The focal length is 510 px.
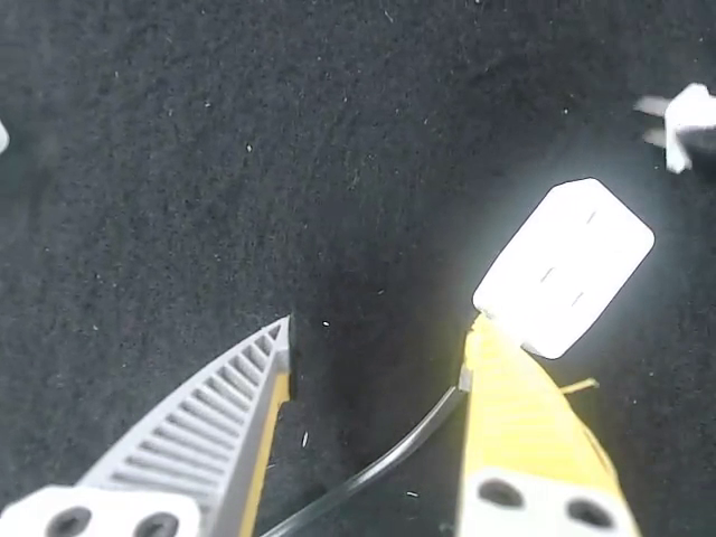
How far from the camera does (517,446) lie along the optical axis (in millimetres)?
88

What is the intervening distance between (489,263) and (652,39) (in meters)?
0.100

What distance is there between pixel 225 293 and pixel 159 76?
6.8cm

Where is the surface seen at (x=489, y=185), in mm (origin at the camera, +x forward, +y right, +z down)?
(167, 47, -25)

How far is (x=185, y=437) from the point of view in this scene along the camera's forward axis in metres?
0.083

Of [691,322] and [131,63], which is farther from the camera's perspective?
[691,322]

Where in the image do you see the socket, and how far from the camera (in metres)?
[565, 270], 0.148 metres

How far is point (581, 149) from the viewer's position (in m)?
0.172

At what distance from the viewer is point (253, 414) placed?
9.1cm

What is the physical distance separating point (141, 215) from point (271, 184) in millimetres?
39

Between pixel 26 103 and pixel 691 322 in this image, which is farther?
pixel 691 322

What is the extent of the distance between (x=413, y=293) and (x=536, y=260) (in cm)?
3.8

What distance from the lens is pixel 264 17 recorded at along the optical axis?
159 millimetres

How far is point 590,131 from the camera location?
0.173m

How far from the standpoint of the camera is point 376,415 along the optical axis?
15.7 centimetres

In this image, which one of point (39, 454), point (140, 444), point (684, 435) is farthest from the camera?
point (684, 435)

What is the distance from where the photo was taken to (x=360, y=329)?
6.21 inches

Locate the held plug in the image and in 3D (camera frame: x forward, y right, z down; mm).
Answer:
(688, 125), at (155, 104, -41)

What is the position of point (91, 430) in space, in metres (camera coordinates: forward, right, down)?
(0.145, -0.072, 0.048)
